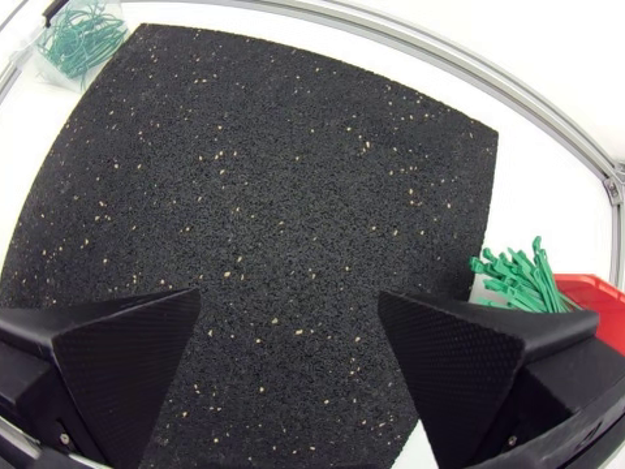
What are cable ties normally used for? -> They are used to bundle and fasten cables or other items together.
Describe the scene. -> A dark, speckled mat lies on a white surface, with two black gripper fingers reaching in from the bottom of the view. Green items sit near a red container on the right, and a clear bag of thin green strands is at the upper left. A metal rail curves along the top and right.
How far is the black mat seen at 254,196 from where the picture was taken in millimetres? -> Around 303 mm
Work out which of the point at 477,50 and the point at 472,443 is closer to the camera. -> The point at 472,443
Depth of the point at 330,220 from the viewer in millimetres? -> Around 303 mm
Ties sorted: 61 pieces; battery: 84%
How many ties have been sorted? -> 61 pieces
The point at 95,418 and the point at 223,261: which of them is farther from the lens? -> The point at 223,261
